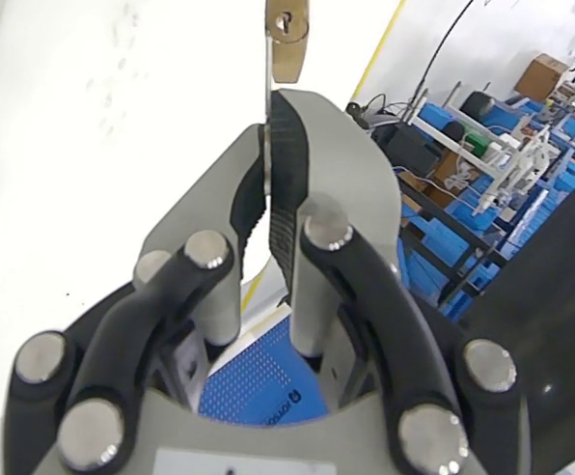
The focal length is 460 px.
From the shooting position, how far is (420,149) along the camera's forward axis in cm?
247.0

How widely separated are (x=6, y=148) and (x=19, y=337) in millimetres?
229

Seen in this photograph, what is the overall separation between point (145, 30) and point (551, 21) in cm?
591.4

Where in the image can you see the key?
(269, 101)

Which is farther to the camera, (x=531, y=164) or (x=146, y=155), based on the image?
(x=531, y=164)

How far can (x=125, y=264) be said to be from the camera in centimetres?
44.7

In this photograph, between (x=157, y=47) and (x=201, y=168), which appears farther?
(x=201, y=168)

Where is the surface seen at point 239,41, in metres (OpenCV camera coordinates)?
(-0.033, -0.146, 0.324)

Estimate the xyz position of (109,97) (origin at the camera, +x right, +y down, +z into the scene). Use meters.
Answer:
(-0.114, -0.087, 0.277)

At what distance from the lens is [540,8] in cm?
408.8

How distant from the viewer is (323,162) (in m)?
0.098

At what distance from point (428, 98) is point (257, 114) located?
11.085 feet

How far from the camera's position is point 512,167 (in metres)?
2.976

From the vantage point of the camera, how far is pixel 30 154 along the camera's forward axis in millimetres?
268

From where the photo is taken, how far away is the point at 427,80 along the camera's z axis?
3.188 meters

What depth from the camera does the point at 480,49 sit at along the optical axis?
360.3cm

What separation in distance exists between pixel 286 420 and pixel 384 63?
2383mm

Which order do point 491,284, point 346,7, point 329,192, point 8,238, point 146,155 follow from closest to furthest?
1. point 329,192
2. point 8,238
3. point 146,155
4. point 346,7
5. point 491,284
